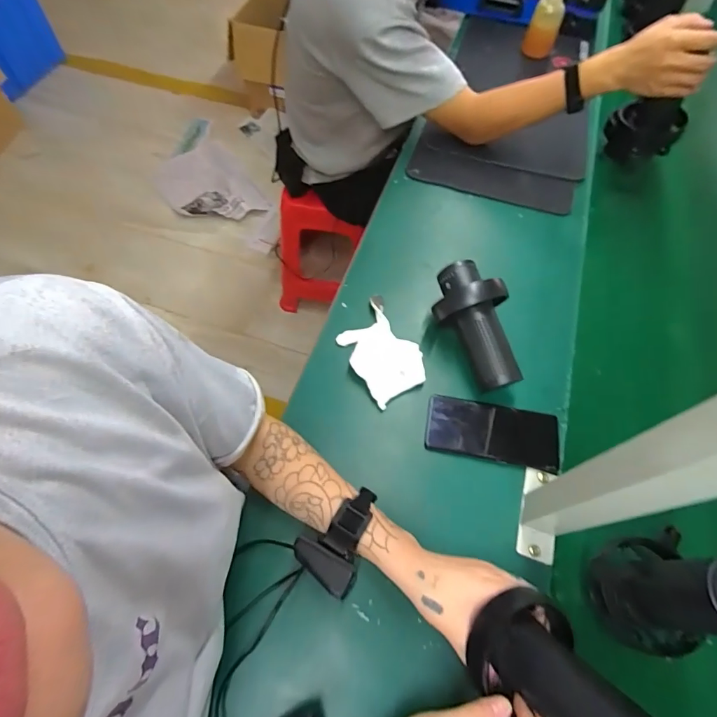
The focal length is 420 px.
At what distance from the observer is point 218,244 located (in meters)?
1.58

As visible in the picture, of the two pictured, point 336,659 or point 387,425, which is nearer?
point 336,659

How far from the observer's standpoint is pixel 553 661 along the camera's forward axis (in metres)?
0.33

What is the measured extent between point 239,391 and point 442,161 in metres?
0.59

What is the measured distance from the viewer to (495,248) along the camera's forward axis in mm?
681

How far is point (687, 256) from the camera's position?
1.31 m

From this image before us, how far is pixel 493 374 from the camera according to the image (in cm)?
50.9

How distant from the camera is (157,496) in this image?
0.845 feet

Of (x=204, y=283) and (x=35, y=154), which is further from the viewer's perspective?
(x=35, y=154)

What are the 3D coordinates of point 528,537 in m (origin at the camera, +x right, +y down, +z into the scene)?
(0.190, 0.200, 0.468)

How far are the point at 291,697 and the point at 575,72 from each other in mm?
893

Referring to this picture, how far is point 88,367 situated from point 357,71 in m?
0.71

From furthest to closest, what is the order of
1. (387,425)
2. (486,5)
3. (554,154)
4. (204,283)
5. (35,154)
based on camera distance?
(35,154), (204,283), (486,5), (554,154), (387,425)

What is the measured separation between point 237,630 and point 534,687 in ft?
0.90

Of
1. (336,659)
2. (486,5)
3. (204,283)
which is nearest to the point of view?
(336,659)

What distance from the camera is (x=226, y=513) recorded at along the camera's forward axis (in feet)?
1.15

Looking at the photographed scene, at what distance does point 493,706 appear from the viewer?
336 mm

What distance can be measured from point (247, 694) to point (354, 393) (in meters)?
0.34

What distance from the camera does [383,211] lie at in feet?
2.35

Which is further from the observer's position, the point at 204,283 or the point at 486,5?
the point at 204,283

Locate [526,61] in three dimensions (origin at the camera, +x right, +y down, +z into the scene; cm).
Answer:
(39.6, -70.2, 98.8)

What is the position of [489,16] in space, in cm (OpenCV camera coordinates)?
(31.6, -82.4, 100.8)

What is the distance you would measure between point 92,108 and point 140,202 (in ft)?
1.84
